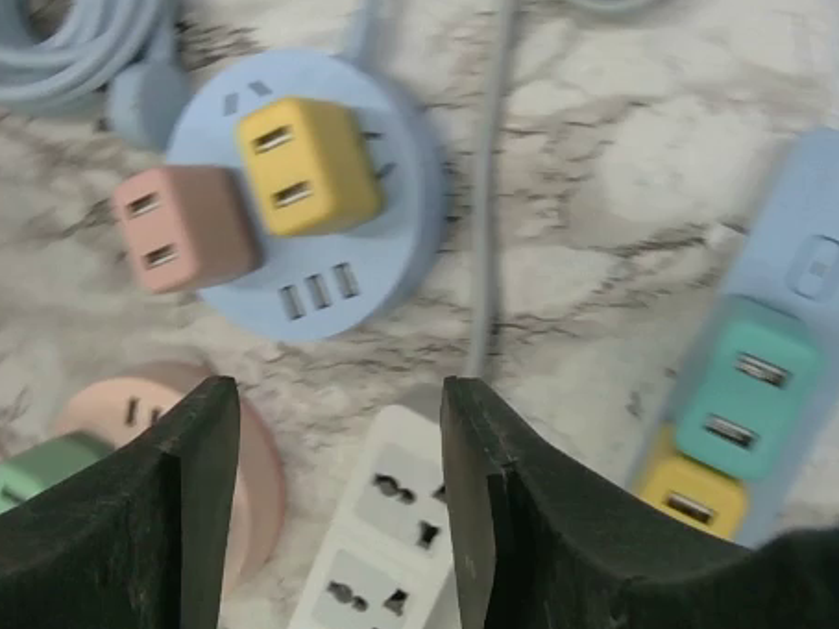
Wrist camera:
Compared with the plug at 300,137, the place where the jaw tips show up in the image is lower.
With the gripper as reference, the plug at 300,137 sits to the left.
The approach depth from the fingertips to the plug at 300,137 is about 4.3 inches.
